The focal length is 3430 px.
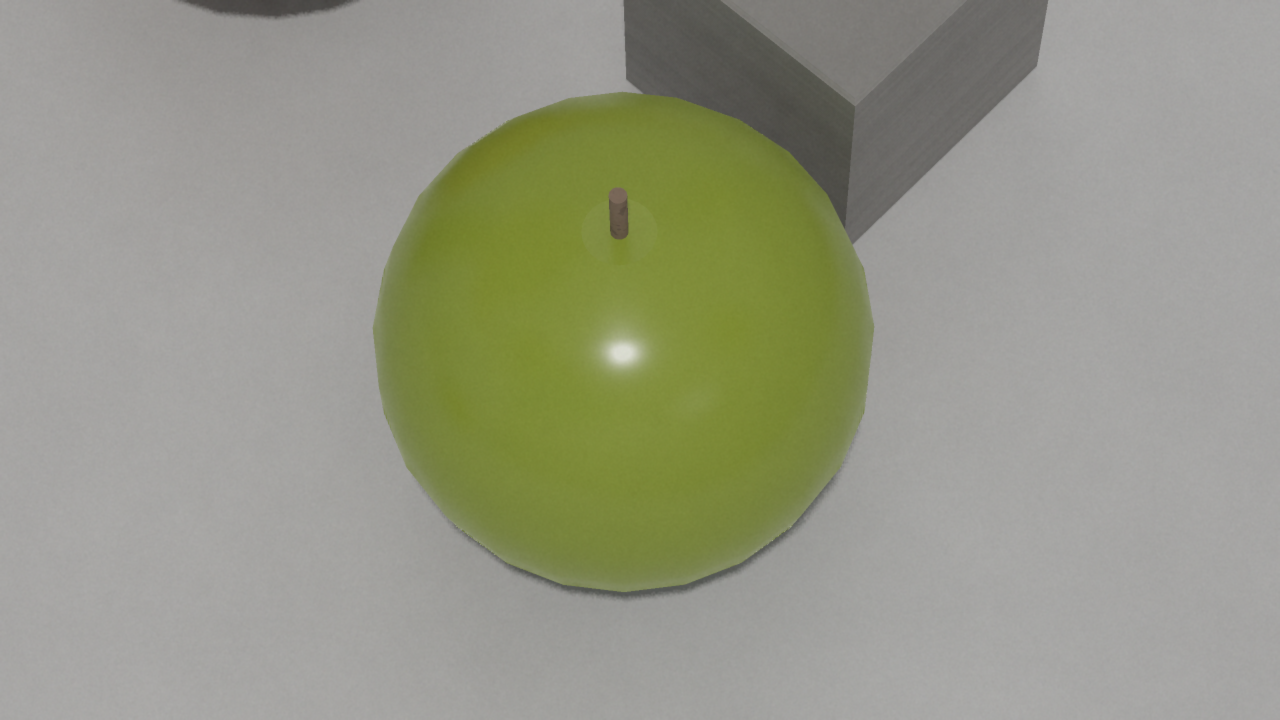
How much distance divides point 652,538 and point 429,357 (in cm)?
4.0

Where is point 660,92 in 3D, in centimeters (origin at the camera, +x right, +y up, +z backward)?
(0.3, 4.3, -54.9)

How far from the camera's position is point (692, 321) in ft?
1.525

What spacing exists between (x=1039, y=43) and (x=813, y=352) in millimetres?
99

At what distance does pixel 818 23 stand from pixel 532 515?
88mm

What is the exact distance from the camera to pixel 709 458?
468mm

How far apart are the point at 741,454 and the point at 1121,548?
78mm

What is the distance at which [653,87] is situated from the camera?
55.0 centimetres

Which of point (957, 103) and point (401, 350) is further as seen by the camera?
point (957, 103)

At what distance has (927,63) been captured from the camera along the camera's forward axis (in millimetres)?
512

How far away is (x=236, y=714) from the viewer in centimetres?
50.9

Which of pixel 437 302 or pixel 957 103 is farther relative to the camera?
pixel 957 103

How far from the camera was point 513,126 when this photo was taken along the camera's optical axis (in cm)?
48.8

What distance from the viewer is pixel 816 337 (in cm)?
47.4

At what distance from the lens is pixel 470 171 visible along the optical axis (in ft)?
1.584

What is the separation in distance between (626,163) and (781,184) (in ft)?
0.075

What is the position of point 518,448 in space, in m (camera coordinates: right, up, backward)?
(-0.017, -0.012, -0.468)

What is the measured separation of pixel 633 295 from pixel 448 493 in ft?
0.137

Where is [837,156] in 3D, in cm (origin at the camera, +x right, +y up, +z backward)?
(3.0, 3.1, -51.7)

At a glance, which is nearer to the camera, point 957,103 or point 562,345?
point 562,345

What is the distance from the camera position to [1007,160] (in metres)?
0.549
